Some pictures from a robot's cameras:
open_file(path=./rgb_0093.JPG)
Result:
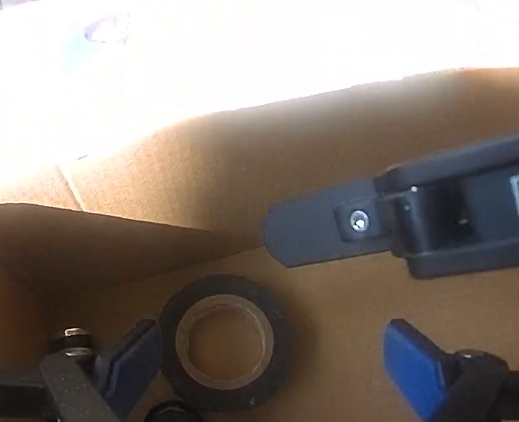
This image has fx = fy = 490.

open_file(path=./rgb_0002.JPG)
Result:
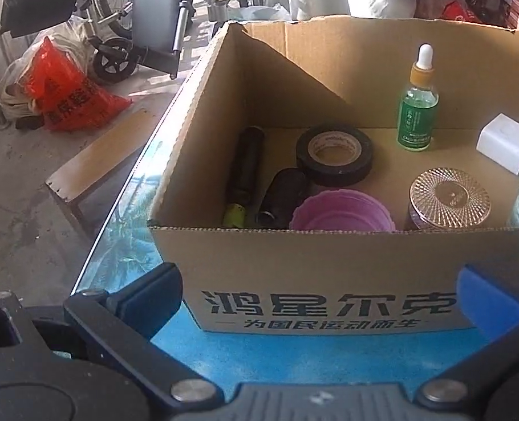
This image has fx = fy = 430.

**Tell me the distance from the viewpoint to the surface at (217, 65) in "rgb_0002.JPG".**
That's 294 millimetres.

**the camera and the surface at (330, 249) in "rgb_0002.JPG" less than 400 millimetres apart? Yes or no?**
Yes

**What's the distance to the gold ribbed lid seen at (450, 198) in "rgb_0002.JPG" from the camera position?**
Somewhere near 272 millimetres.

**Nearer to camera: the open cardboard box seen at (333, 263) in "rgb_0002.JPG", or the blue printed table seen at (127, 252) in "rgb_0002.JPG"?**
The open cardboard box is the nearer one.

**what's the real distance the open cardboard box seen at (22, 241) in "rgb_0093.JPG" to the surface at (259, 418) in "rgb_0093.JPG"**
approx 134 millimetres

